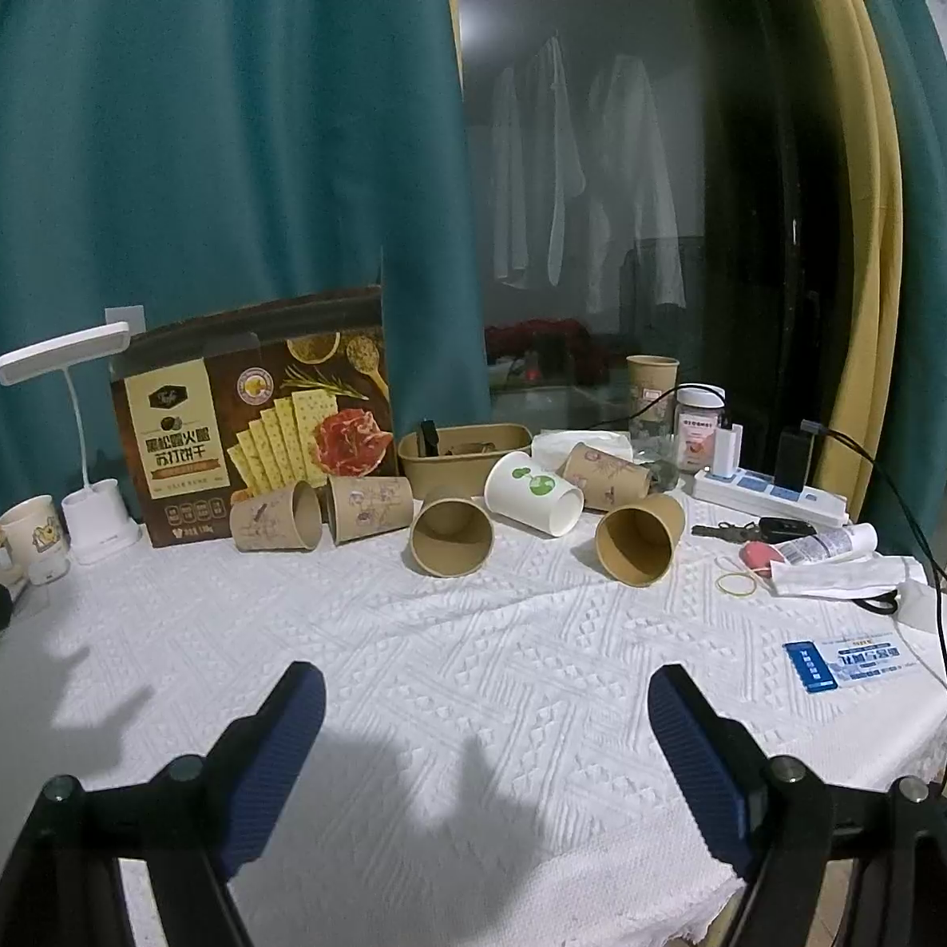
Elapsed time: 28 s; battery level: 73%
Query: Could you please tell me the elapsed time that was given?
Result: The elapsed time given is 28 s.
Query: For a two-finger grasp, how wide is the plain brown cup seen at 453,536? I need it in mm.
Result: 76 millimeters
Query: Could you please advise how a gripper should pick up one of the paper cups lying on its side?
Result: Grip its sides gently to avoid crushing it.
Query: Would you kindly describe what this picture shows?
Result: Two dark gripper fingers reach over a table with a white textured cloth, where several paper cups lie on their sides among assorted household items, in front of teal curtains and a dark window.
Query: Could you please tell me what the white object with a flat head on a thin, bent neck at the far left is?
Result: A desk lamp
